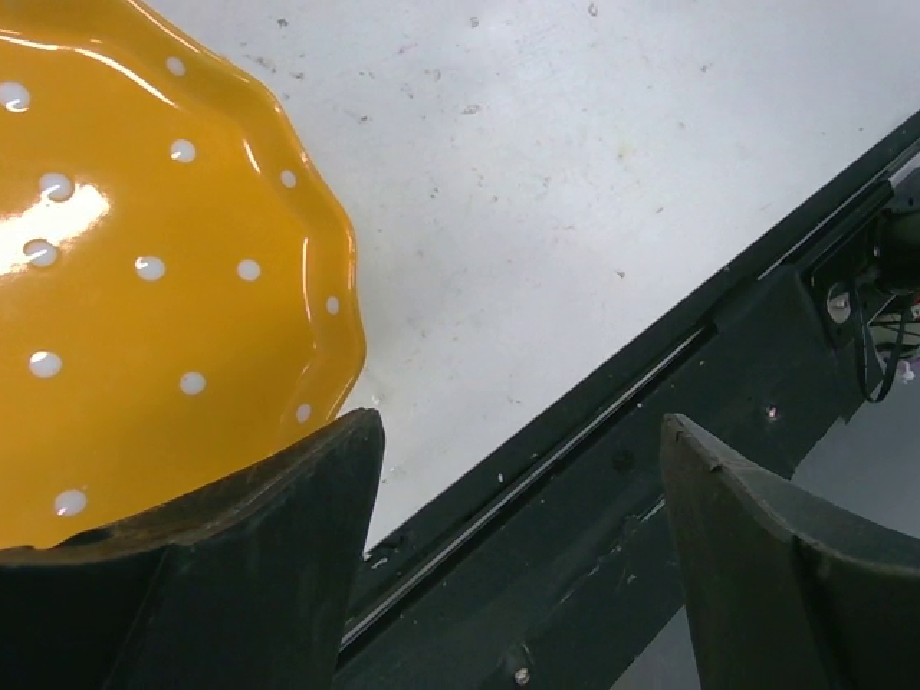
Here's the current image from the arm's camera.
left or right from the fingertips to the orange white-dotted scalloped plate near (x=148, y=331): Left.
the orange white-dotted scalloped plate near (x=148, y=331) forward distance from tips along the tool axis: 0.05m.
